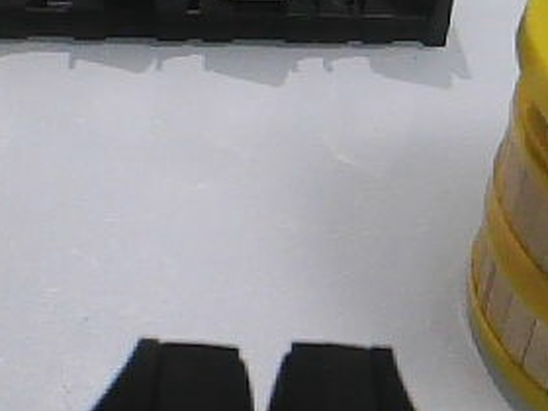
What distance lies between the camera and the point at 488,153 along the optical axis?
62.1cm

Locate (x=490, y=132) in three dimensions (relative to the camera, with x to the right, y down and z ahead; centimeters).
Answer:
(14.4, -4.9, 64.0)

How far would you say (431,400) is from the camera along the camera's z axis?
0.467 m

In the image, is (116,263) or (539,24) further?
(116,263)

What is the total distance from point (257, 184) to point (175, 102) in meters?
0.103

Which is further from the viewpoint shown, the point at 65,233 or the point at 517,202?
the point at 65,233

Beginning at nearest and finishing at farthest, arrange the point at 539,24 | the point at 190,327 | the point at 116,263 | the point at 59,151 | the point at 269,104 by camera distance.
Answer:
the point at 539,24
the point at 190,327
the point at 116,263
the point at 59,151
the point at 269,104

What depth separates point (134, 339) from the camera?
486 millimetres

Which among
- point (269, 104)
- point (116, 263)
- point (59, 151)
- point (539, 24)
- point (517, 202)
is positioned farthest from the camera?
point (269, 104)

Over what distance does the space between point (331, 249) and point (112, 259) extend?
0.123 metres

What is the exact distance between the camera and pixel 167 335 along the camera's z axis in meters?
0.492

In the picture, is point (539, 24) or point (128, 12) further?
point (128, 12)

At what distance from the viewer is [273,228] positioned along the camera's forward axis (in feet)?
1.828

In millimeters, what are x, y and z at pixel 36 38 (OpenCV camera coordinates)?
(-175, -123, 705)

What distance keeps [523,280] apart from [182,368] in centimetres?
35.6

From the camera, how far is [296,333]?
496 mm

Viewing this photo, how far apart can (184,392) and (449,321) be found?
419 mm

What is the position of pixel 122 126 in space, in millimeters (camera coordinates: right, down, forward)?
(-100, -52, 627)

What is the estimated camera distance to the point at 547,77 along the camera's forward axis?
1.235 feet

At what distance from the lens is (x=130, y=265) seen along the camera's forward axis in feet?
1.734

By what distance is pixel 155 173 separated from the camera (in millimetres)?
591

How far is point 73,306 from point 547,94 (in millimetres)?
264
